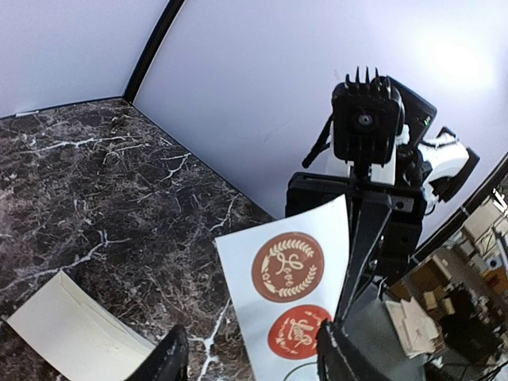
Vertical direction of the round brown seal near column 288, row 266 from the red seal near column 291, row 336 in the frame: up
On the horizontal axis of the image, the round brown seal near column 288, row 266 is positioned relative to the gripper on the right.
Best lateral move for the gripper to clear the red seal near column 291, row 336: left.
